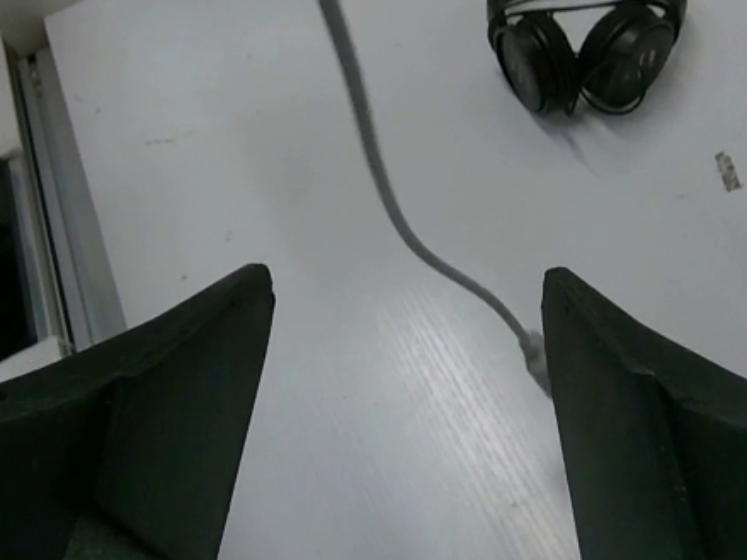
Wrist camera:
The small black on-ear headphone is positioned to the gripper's right.
